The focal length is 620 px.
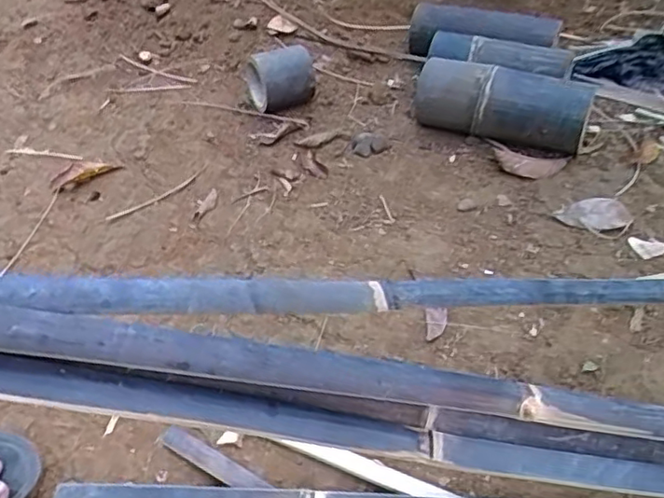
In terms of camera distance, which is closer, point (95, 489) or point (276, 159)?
point (95, 489)

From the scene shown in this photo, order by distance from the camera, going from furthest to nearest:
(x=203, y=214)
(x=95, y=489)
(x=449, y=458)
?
(x=203, y=214) → (x=95, y=489) → (x=449, y=458)

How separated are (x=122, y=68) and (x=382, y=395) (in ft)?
3.04

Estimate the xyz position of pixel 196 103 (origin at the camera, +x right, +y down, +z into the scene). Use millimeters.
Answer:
(-233, -251, 1063)

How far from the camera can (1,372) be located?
14.35 inches

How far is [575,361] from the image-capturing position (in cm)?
67.2

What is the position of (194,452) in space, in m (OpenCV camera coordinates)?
(-0.135, 0.199, 0.605)

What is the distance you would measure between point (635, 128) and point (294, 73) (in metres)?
0.55

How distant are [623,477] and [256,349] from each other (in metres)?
0.31

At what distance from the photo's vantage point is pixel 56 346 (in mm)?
369

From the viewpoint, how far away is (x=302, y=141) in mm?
984

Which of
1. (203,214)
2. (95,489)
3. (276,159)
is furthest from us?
(276,159)

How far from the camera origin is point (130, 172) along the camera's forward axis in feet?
3.05

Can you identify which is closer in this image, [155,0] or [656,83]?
[656,83]

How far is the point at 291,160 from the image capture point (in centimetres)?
95.2

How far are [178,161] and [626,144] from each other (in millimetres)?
685

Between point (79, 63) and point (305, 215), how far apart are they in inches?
23.61

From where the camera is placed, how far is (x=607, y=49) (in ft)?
3.73

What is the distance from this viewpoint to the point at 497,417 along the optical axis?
1.543ft

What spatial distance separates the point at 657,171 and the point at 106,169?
80.4 cm

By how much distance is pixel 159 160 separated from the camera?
94.8cm

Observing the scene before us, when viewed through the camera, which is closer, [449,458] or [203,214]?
[449,458]

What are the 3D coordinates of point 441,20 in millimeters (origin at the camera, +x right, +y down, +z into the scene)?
(191, -397, 1075)
